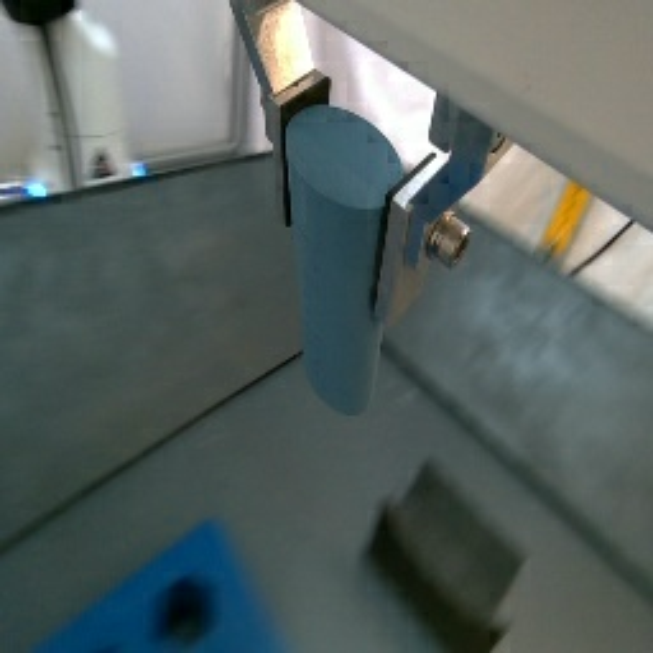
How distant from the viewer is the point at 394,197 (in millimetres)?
104

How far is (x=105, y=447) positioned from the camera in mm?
396

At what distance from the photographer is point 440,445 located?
0.515 m

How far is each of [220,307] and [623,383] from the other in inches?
19.70

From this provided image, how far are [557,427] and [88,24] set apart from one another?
2.291 feet

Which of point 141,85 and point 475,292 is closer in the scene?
point 475,292

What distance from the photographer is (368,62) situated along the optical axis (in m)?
0.749

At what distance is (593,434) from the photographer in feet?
1.592

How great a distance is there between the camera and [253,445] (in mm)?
460

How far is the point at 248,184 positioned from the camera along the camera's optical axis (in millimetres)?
528

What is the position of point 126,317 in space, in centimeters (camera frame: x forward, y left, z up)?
(41.8, 20.2, 0.9)

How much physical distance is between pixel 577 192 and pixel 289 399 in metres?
0.460

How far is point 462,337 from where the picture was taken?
56.7 cm

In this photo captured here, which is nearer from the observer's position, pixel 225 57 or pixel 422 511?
pixel 422 511

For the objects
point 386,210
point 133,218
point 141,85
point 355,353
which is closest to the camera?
point 386,210

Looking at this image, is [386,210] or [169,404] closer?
[386,210]

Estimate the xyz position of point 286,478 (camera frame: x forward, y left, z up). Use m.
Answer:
(0.442, 0.035, -0.123)

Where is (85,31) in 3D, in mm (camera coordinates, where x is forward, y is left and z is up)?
(486, 287, 275)

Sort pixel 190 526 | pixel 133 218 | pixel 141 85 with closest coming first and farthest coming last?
pixel 190 526 < pixel 133 218 < pixel 141 85

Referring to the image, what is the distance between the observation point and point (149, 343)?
0.431m

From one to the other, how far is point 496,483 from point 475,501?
0.042m

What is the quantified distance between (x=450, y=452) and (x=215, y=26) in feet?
2.873

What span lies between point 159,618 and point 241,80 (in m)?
0.927
